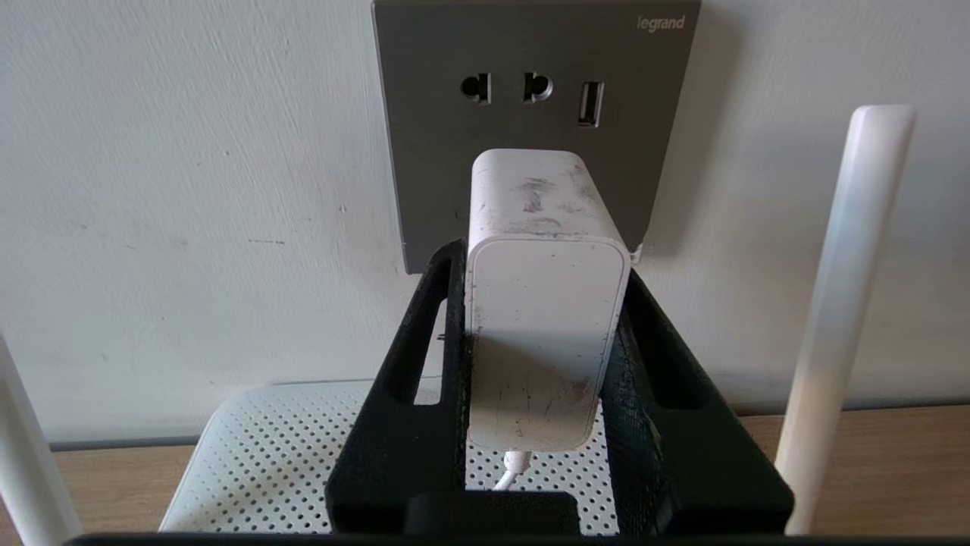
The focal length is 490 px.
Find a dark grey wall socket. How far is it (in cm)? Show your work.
Location: (543, 74)
Endpoints: (389, 136), (668, 136)
Apparent size = 668 − 389 = 279 px
Physical size ≈ 9.2 cm
Distance from the camera = focal length × physical size ÷ apparent size = 490 × 9.2 ÷ 279 = 16.2 cm
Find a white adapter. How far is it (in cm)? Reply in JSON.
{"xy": [547, 275], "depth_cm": 8.9}
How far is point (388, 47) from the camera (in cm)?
14.4
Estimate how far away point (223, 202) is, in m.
0.179
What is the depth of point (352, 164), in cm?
17.4
